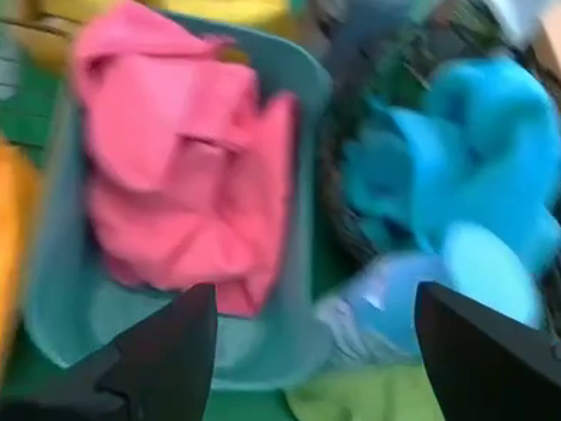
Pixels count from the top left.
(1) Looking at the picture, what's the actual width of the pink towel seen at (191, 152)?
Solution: About 160 mm
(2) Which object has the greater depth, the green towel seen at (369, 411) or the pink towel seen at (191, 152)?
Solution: The green towel
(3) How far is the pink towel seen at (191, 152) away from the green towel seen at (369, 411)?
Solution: About 269 mm
